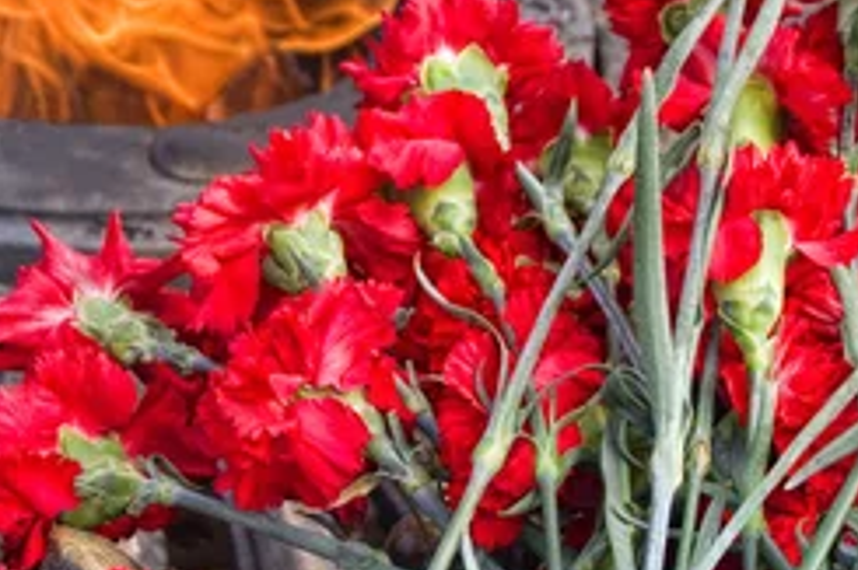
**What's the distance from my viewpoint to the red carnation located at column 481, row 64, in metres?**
about 1.100 m

